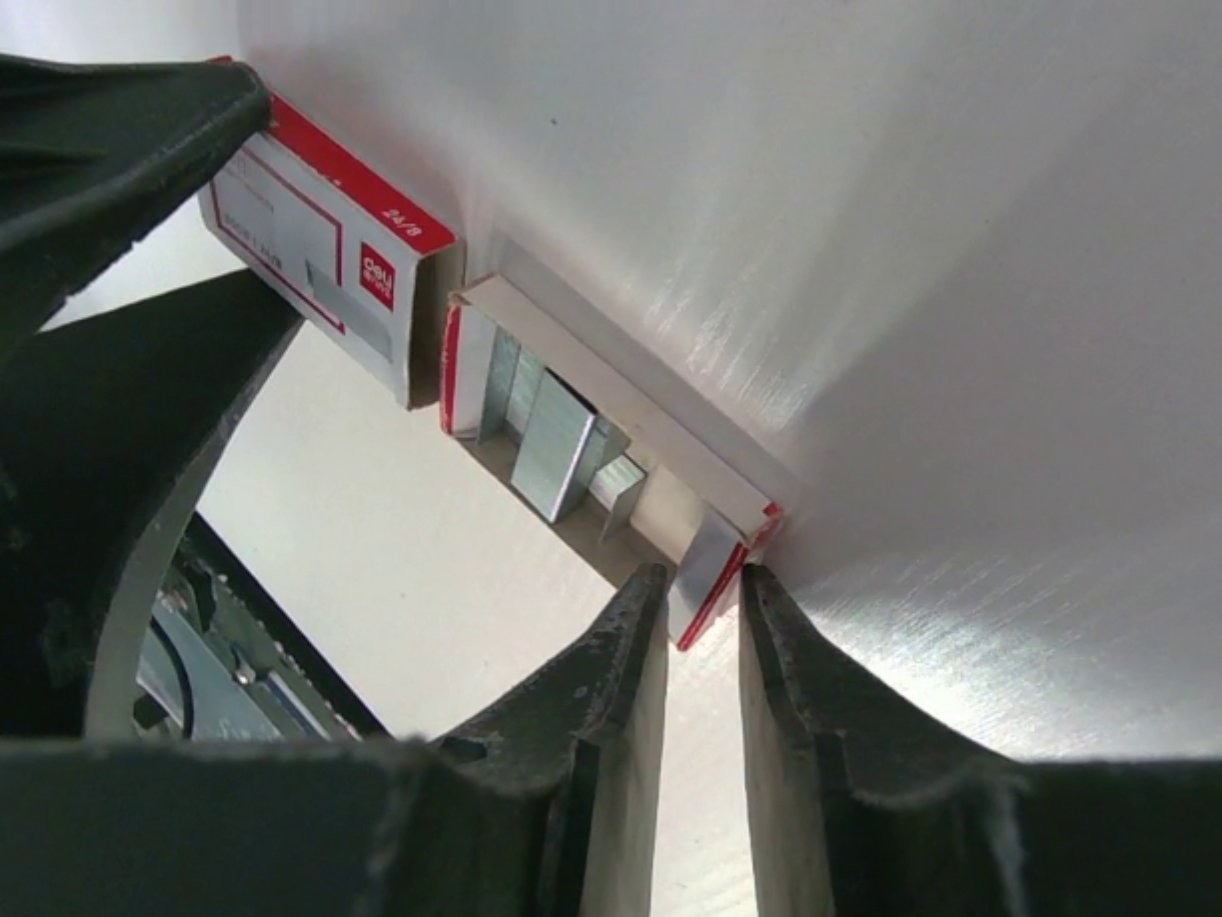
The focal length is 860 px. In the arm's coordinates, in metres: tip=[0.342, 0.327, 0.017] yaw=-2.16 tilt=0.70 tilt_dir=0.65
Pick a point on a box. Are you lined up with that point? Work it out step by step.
Box: at (348, 248)
Going straight down, the gripper lands at: (702, 578)
Gap right in the image ≈ -0.076 m
Gap up in the image ≈ 0.042 m
Image right, in the arm's axes = (cos(yaw), sin(yaw)) = (cos(-2.16), sin(-2.16)) = (-0.556, -0.831)
Image up, in the arm's axes = (-sin(yaw), cos(yaw)) = (0.831, -0.556)
Move = gap right · image right + gap up · image up = -0.076 · (-0.556, -0.831) + 0.042 · (0.831, -0.556) = (0.077, 0.040) m
New position = tip + move = (0.342, 0.327) + (0.077, 0.040) = (0.419, 0.367) m
Length of the move = √(0.077² + 0.040²) = 0.087 m
Lined up (within 0.02 m)? 0.087 ≥ 0.02, so no
